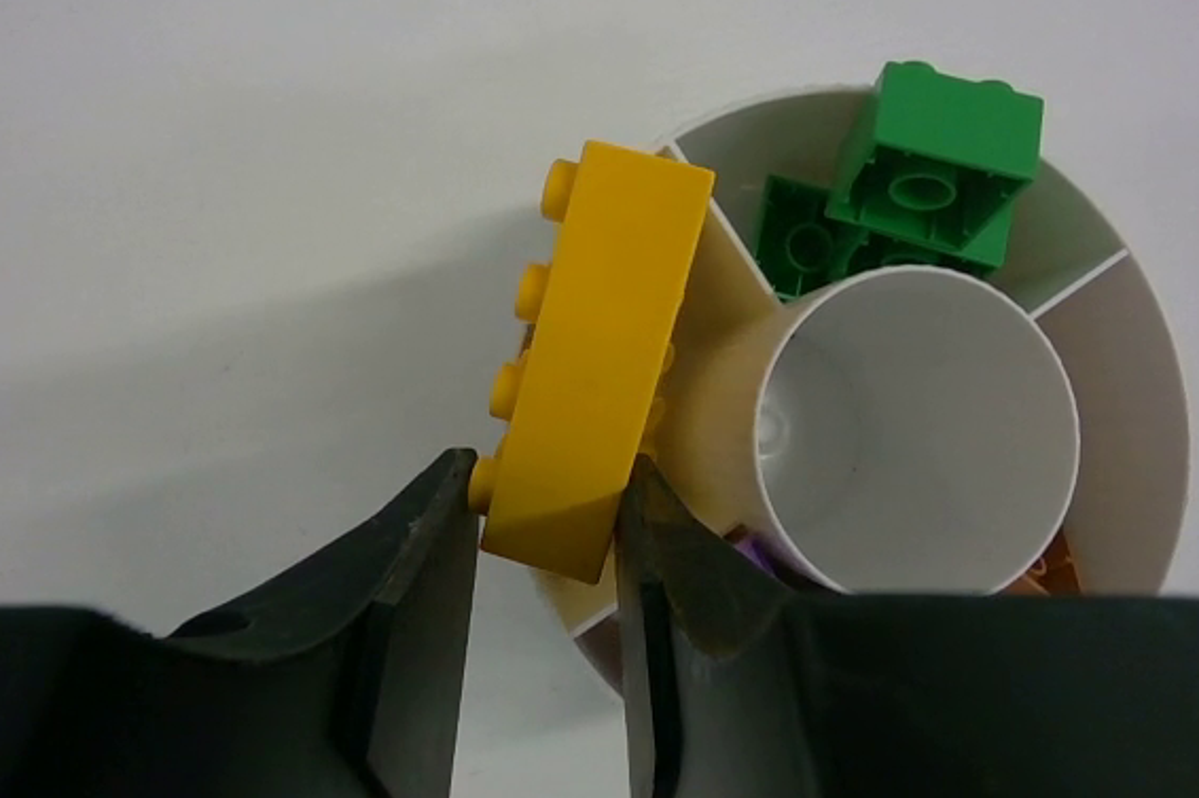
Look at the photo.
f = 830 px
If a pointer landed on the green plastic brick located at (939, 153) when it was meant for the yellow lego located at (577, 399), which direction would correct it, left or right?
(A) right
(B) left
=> B
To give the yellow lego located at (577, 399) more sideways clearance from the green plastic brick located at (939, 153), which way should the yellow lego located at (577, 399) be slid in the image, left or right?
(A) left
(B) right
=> A
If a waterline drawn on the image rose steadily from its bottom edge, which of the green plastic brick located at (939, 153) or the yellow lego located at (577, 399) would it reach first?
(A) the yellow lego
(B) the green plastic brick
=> A
